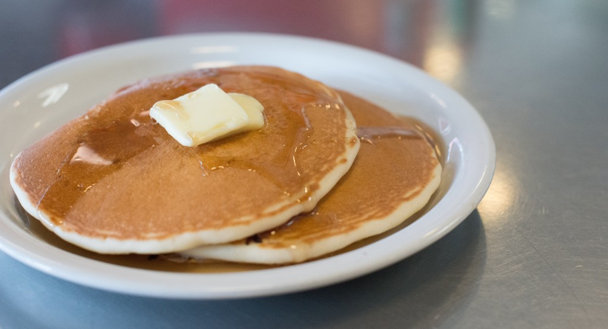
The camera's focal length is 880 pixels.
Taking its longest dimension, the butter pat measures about 4 centimeters.
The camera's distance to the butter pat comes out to 35 centimeters.
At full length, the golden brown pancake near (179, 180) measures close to 13 centimeters.
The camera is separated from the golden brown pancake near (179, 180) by 33 centimeters.
